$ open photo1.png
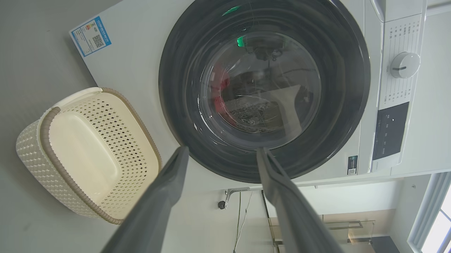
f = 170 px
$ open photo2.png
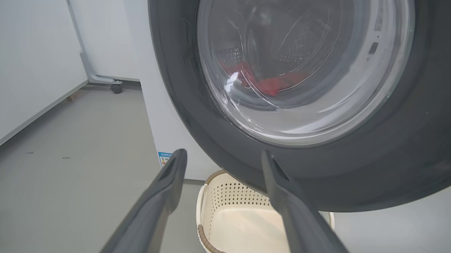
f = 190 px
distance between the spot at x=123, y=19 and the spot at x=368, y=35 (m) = 1.055
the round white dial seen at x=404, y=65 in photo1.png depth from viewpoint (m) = 0.339
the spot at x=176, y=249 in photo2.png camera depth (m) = 0.451
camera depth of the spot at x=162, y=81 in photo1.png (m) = 0.398
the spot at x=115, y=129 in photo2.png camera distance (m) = 0.859
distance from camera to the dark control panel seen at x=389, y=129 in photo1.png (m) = 0.417
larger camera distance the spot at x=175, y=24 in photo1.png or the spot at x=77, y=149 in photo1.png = spot at x=77, y=149 in photo1.png
